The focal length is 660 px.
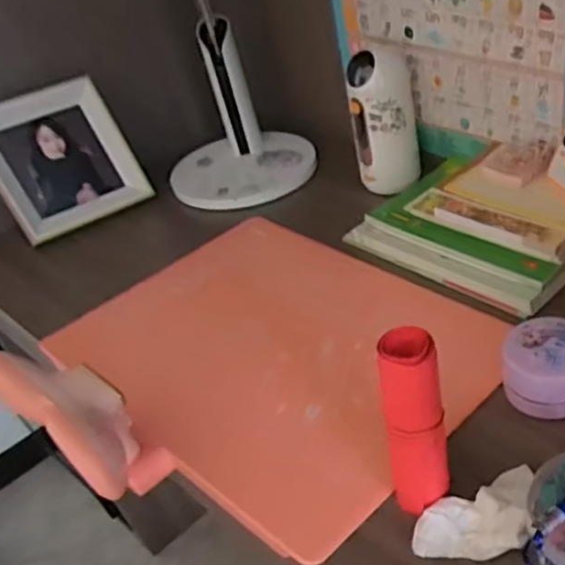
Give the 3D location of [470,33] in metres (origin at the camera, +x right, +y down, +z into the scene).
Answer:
(0.230, -0.295, 0.799)

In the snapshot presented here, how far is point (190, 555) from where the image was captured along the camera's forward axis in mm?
1436

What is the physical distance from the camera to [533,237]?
683 millimetres

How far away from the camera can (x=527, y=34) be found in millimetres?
737

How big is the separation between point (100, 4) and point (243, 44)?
0.792 feet

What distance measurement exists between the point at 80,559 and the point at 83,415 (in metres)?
1.14

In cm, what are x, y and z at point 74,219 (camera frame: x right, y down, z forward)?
(-28.0, -8.0, 104.9)

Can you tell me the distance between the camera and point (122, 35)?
44.76 inches

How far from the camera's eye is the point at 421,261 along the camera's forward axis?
30.52 inches

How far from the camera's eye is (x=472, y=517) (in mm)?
471

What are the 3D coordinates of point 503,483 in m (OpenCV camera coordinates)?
(0.180, 0.165, 0.497)

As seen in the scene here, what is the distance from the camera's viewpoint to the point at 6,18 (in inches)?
41.46

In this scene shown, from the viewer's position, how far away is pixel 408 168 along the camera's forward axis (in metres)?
0.93

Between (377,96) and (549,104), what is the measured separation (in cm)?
21.6

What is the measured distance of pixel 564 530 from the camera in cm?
40.2

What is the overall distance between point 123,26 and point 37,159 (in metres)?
0.27
